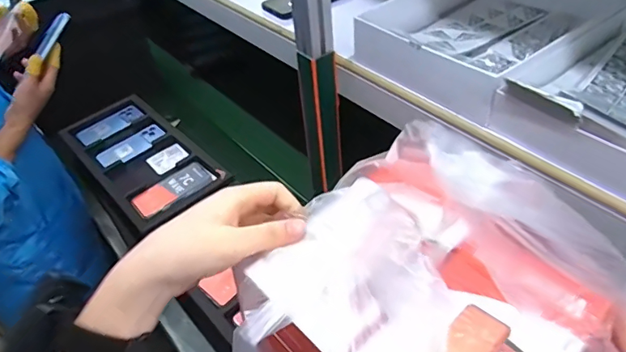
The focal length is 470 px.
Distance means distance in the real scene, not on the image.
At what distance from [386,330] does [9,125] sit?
2.596 feet

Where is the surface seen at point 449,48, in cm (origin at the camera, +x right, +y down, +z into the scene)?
(19.7, -18.6, 68.9)

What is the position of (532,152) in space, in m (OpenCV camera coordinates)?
(0.243, -0.026, 0.526)

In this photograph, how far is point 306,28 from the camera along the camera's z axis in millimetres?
672

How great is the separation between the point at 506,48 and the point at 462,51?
0.059 m

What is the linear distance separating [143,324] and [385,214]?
18.1 centimetres

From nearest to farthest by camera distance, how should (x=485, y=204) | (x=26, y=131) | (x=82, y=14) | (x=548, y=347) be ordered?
1. (x=485, y=204)
2. (x=548, y=347)
3. (x=26, y=131)
4. (x=82, y=14)

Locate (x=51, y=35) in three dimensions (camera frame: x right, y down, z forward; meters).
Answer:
(-0.470, -0.253, 0.848)

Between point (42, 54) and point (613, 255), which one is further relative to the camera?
point (42, 54)

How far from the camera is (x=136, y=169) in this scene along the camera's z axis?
1092mm

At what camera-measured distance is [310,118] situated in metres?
0.777

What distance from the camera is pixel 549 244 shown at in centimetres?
26.8

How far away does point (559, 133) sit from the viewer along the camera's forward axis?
0.487 meters

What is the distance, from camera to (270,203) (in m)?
0.366

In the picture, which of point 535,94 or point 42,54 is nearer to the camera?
point 535,94

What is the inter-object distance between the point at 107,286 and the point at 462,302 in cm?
23.0

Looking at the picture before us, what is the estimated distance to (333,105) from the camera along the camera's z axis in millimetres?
756

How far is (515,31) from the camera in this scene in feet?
2.297

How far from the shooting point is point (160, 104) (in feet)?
5.240

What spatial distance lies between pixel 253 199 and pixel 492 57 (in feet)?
1.486

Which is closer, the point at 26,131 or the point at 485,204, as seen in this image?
the point at 485,204

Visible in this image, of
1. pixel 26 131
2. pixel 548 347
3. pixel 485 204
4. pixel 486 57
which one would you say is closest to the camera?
pixel 485 204

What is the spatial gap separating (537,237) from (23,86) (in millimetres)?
859
